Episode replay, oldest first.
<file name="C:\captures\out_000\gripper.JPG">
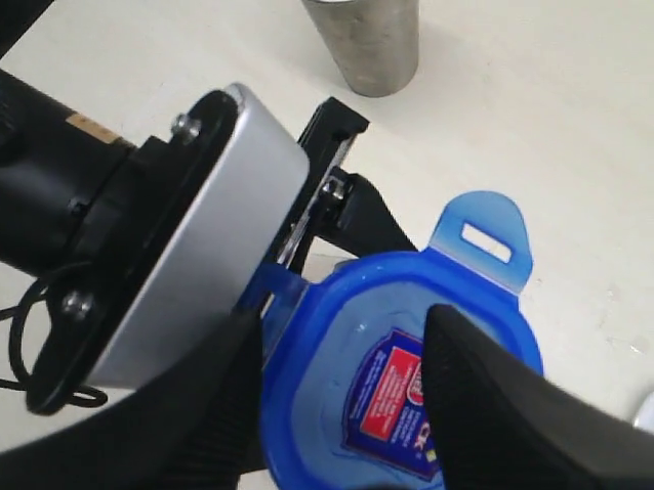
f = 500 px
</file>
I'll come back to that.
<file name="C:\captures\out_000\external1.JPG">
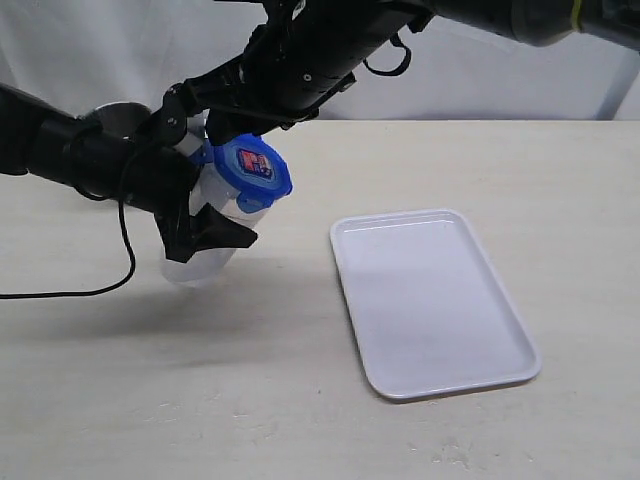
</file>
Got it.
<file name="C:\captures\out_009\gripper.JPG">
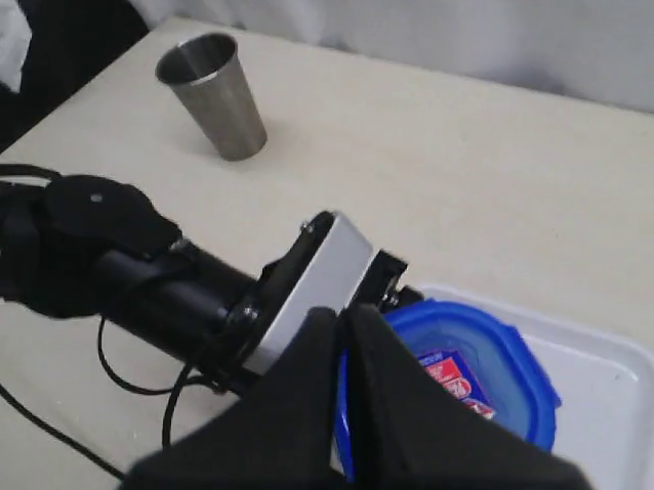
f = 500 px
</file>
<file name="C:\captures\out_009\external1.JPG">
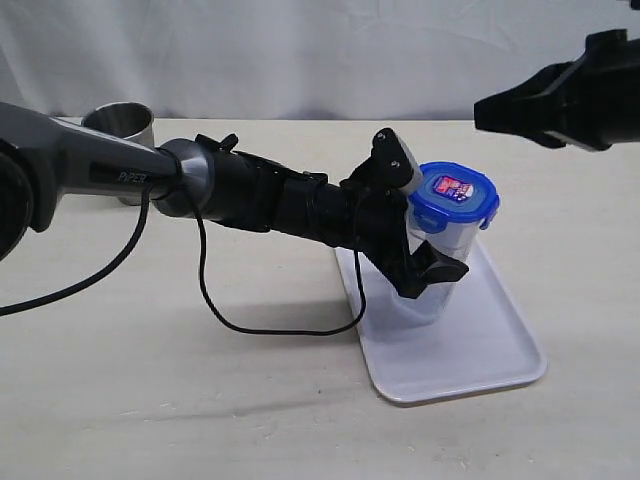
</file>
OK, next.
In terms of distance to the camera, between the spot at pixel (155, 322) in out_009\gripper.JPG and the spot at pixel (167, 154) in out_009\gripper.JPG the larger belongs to the spot at pixel (167, 154) in out_009\gripper.JPG.
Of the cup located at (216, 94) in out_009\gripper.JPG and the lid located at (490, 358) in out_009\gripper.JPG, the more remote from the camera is the cup.
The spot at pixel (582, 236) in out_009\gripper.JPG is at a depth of 0.430 m.
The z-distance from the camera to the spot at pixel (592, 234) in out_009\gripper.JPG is 0.429 m.
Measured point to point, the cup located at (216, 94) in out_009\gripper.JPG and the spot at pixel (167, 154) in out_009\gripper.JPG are 0.154 m apart.
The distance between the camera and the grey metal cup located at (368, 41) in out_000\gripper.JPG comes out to 0.324 m.
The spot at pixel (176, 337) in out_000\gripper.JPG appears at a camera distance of 0.120 m.
